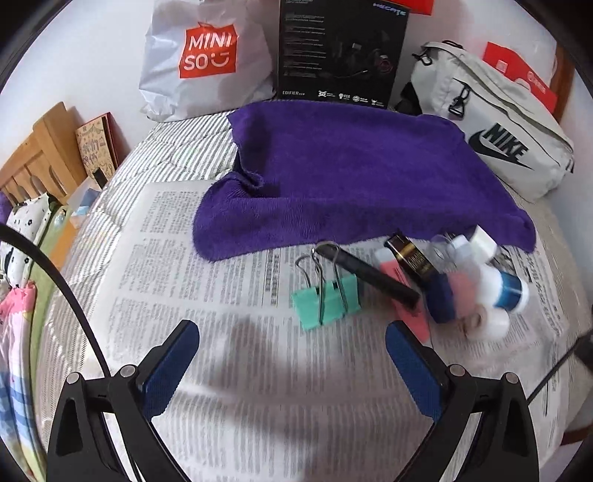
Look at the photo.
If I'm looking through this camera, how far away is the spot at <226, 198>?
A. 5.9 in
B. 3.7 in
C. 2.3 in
A
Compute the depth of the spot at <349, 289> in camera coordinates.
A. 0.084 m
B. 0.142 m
B
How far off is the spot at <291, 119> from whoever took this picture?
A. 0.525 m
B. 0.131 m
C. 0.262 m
C
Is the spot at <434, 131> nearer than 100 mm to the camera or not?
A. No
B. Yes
A
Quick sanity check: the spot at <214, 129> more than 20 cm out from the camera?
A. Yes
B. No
A
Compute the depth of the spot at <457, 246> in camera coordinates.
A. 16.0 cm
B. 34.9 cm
A
